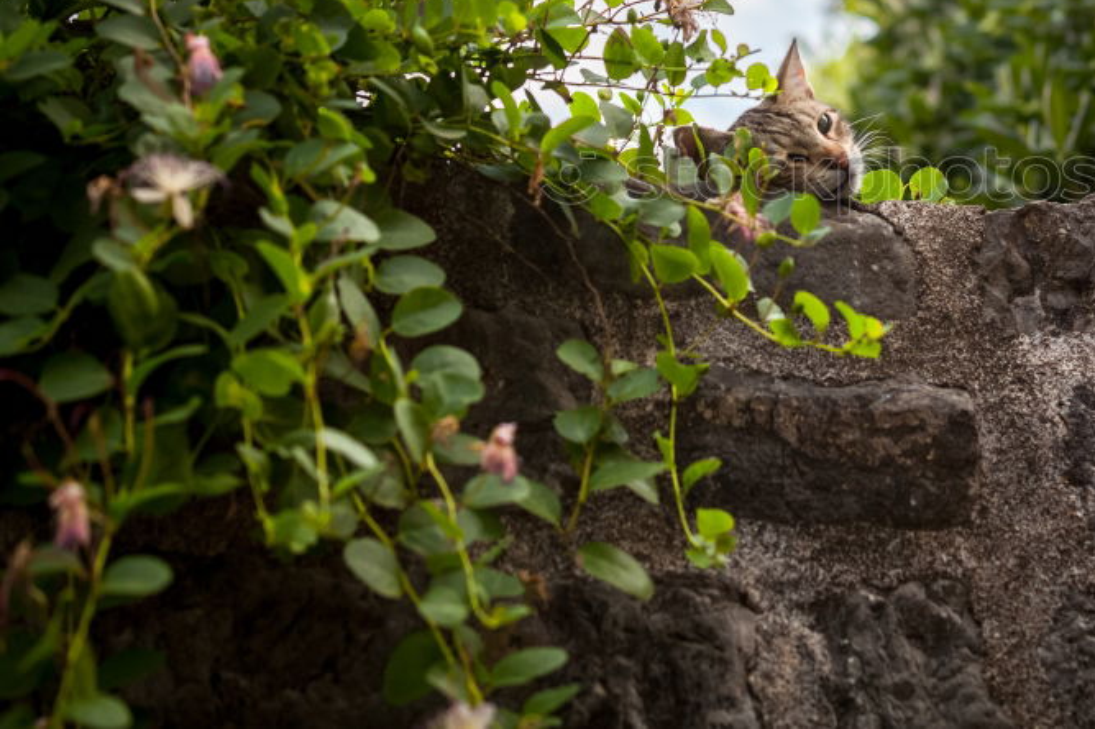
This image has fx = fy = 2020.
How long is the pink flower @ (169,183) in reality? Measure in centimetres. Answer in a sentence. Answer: Taking its longest dimension, the pink flower @ (169,183) measures about 4.8 centimetres.
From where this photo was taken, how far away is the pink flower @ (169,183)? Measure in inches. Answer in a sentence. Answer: The camera sees the pink flower @ (169,183) at a depth of 37.8 inches.
